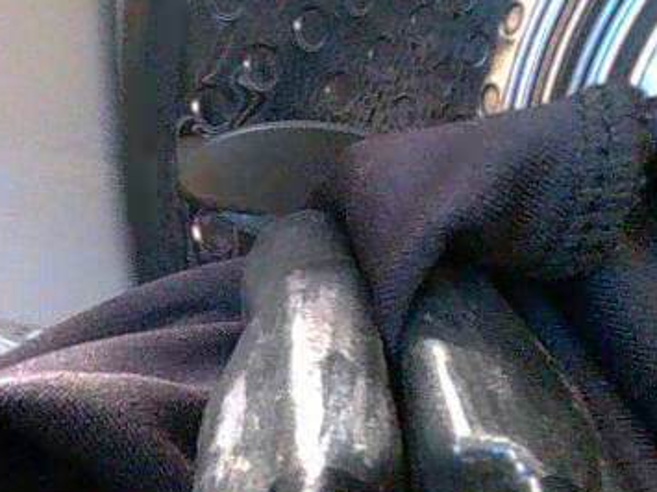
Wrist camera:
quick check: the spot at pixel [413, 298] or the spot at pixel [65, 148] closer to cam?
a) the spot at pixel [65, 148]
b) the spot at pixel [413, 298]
b

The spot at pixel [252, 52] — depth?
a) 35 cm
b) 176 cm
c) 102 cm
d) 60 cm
a

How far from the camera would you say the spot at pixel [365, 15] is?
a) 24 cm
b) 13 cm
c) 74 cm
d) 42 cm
d

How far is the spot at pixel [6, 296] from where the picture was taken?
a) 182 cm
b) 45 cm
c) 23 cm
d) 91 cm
c

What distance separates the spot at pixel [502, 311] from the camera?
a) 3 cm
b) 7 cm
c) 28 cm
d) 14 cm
b

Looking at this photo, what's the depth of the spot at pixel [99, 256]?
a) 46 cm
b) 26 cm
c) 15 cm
b

